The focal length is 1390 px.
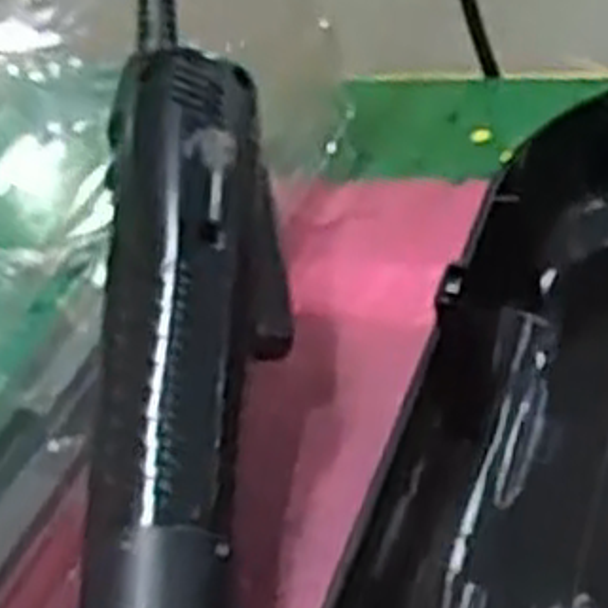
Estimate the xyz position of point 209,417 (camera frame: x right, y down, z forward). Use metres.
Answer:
(-0.021, 0.026, 0.319)

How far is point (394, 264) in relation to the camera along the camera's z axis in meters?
0.438

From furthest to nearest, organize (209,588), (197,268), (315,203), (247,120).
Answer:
(315,203), (247,120), (197,268), (209,588)

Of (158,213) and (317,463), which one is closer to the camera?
(158,213)

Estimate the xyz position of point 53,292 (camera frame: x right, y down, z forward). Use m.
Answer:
(-0.069, -0.003, 0.396)

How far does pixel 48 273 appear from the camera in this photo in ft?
1.320

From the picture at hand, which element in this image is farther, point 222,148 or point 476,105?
point 476,105

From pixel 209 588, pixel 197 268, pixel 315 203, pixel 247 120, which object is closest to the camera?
pixel 209 588

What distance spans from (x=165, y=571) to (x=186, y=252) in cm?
7.9

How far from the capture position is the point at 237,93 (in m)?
0.369

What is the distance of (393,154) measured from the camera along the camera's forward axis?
19.86 inches

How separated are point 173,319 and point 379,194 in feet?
0.542

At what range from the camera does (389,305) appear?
1.388 feet

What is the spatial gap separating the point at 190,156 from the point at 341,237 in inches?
4.54

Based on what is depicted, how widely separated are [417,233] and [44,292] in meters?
0.122

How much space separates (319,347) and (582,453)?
95 mm

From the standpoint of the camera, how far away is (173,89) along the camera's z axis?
0.366 m

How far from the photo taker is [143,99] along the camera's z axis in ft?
1.207

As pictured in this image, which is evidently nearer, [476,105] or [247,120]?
[247,120]

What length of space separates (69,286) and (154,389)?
89 mm

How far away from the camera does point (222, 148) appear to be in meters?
0.354

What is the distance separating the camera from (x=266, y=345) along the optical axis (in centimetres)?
34.8

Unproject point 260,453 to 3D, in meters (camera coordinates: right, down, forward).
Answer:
(-0.012, 0.040, 0.377)
